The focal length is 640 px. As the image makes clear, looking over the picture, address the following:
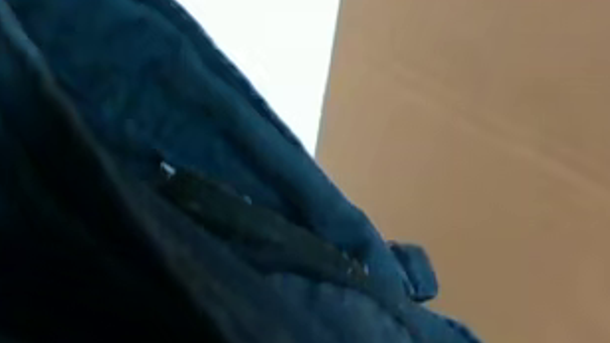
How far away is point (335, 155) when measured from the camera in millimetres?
423

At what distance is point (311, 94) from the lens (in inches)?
15.90

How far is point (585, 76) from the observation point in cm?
29.9

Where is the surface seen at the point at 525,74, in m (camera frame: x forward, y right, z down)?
(0.319, 0.113, -0.049)

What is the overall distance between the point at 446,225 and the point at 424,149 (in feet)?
0.162

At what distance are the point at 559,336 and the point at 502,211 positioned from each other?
84mm

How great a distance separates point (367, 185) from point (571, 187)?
5.33 inches

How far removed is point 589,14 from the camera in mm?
288

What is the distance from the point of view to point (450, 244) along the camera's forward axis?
390mm

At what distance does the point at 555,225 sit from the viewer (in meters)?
0.338

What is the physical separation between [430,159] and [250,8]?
0.132 m

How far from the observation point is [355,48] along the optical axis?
0.382 m

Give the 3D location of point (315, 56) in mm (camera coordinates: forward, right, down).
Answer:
(389, 8, -67)

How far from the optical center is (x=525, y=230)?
0.351 meters

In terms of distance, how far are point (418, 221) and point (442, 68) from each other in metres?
0.101

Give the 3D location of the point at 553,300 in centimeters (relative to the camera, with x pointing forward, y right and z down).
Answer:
(35.5, 14.5, 7.5)

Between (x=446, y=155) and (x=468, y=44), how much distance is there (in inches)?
2.62

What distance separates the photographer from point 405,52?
361 millimetres
